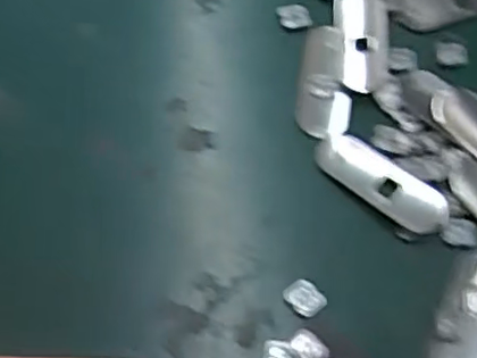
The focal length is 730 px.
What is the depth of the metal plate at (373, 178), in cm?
26.2
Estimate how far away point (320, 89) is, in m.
0.277
